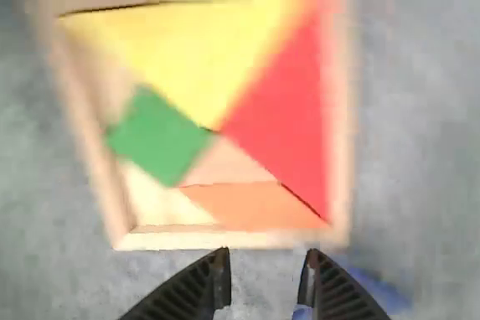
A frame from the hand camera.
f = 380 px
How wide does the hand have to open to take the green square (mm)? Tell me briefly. For the green square, the width is 35 millimetres.
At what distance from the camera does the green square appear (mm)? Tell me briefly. Seen from the camera, the green square lies at a depth of 169 millimetres.
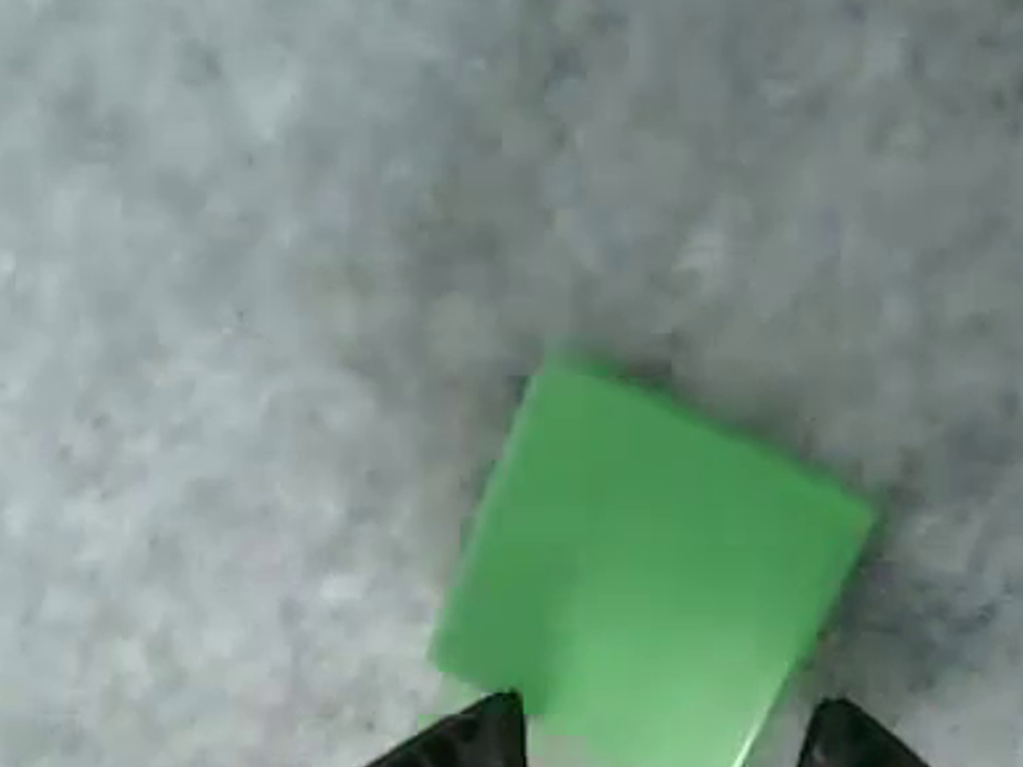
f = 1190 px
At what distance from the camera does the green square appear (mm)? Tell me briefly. Seen from the camera, the green square lies at a depth of 122 millimetres.
